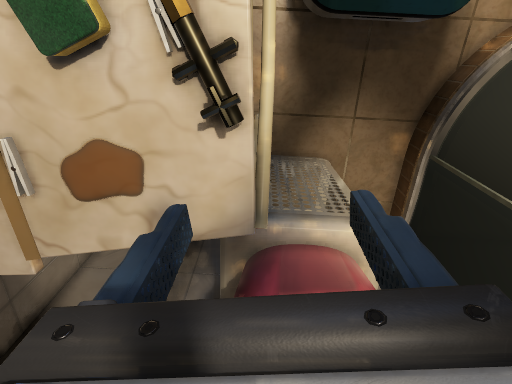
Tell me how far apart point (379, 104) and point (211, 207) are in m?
0.911

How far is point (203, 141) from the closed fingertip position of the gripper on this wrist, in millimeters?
214

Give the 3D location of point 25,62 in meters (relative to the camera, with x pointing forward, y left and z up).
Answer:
(0.324, 0.244, 0.137)

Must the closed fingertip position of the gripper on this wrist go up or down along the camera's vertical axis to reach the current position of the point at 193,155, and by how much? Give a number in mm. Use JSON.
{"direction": "up", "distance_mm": 55}

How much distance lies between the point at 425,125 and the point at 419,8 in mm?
402

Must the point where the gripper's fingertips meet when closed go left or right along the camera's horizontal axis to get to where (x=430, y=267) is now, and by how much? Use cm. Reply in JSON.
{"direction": "right", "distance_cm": 4.8}

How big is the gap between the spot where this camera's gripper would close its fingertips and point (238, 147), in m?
0.204

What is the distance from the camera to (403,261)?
0.333 ft

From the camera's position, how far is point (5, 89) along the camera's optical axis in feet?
1.103

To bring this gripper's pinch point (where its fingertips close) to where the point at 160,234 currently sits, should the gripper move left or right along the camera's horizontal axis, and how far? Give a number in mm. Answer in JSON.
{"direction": "left", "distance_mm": 48}

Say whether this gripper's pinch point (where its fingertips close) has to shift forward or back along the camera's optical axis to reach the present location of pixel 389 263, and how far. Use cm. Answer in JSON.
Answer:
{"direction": "back", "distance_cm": 5.7}

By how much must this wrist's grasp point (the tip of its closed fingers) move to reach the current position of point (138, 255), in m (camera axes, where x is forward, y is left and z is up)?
(-0.043, 0.053, -0.013)

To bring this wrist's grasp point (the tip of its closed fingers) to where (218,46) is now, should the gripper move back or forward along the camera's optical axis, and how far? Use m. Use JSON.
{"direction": "forward", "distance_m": 0.135}

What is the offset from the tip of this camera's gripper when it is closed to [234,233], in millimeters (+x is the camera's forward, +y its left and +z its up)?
(240, 35, -43)

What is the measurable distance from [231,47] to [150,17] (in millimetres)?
88

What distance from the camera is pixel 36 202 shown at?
1.289 ft

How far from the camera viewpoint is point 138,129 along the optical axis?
35.0 cm

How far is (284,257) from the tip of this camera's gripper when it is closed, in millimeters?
465

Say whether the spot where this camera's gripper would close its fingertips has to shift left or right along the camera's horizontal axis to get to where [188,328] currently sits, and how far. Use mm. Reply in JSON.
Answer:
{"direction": "left", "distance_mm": 22}

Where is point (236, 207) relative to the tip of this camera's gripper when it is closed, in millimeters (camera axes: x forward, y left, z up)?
(225, 31, -8)
